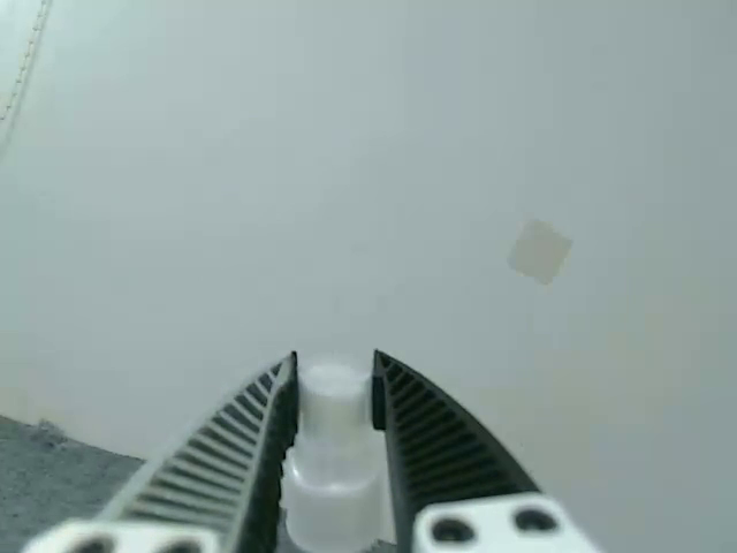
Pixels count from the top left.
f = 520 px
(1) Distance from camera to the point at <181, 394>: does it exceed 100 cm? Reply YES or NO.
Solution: NO
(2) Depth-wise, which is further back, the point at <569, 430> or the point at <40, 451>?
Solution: The point at <569, 430>
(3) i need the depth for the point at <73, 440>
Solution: 53.0 cm
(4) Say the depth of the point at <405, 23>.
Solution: 53.2 cm
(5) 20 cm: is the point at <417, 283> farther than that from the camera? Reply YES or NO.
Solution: YES
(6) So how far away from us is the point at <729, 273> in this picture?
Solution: 59.0 cm
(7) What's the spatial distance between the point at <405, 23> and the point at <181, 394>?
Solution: 44.8 cm
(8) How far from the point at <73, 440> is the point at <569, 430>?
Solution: 53.5 cm
